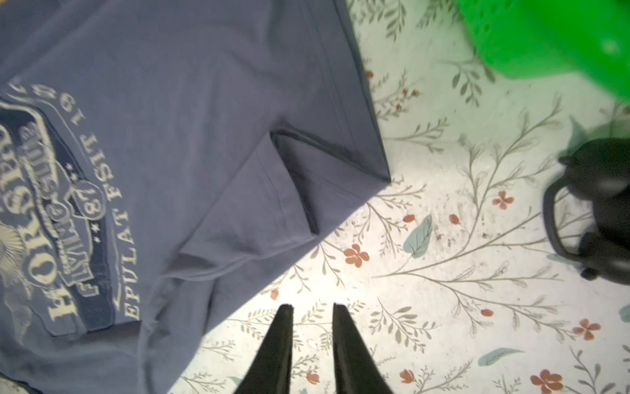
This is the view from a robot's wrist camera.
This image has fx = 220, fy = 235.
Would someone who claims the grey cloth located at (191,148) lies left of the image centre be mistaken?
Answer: no
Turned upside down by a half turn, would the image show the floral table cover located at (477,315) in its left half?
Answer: yes
